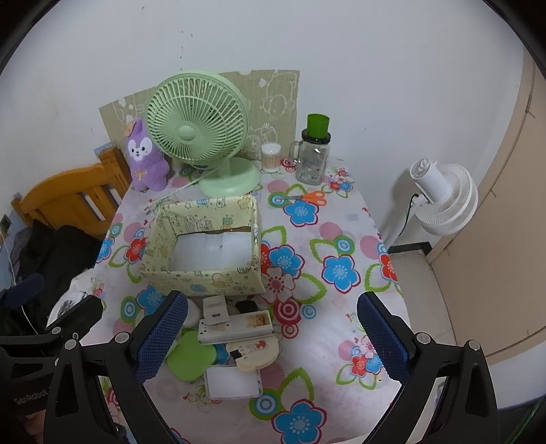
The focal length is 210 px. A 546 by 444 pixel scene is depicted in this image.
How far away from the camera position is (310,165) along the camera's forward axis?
497 mm

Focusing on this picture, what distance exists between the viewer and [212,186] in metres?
0.53

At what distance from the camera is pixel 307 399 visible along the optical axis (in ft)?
0.83

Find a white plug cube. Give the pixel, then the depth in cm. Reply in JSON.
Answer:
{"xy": [215, 306], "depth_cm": 31.9}

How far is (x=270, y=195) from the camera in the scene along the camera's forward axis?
1.730ft

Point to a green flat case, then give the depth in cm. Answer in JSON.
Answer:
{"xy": [191, 355], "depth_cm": 29.0}

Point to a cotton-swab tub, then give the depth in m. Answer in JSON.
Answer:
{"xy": [270, 157], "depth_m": 0.543}

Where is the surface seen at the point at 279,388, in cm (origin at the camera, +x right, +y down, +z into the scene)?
(1.4, 24.3, 26.5)

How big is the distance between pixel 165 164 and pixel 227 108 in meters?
0.31

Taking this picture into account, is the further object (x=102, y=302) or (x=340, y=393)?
(x=102, y=302)

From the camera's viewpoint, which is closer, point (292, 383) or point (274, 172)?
point (292, 383)

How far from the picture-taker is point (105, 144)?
1.601ft

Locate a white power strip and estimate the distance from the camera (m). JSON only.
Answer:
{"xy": [235, 328], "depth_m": 0.303}

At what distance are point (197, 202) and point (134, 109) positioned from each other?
395mm

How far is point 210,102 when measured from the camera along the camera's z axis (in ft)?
0.94

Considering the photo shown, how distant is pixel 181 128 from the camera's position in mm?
320

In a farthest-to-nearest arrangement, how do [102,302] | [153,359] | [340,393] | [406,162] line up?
[406,162] > [102,302] > [340,393] > [153,359]

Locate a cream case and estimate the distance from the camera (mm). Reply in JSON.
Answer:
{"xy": [254, 352], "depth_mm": 278}

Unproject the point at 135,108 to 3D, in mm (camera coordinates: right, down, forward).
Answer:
(-390, -359, 429)

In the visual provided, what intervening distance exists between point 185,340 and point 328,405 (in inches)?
10.36

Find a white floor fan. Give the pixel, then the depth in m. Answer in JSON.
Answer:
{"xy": [440, 198], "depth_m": 0.535}

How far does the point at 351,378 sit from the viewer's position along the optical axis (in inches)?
10.54

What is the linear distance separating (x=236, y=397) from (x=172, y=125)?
1.515 feet
